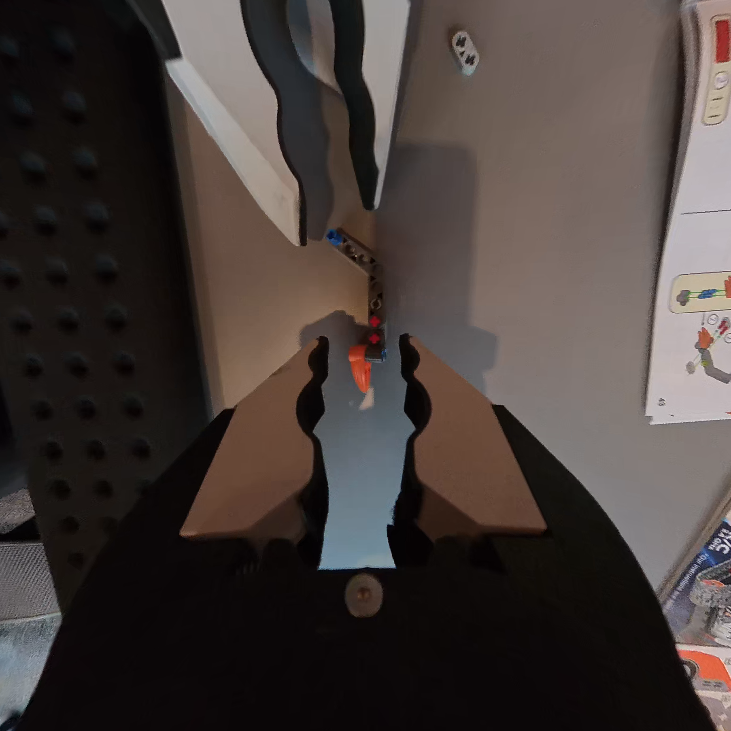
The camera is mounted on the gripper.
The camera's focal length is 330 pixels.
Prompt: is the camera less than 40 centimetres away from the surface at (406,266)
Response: yes

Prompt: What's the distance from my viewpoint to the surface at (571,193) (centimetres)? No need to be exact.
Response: 15 centimetres

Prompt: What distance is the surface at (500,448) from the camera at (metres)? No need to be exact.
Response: 0.08 metres

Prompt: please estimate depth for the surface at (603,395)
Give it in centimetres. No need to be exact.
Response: 17 centimetres

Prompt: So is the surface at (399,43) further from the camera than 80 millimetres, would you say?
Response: yes

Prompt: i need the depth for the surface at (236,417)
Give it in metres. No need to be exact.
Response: 0.09 metres

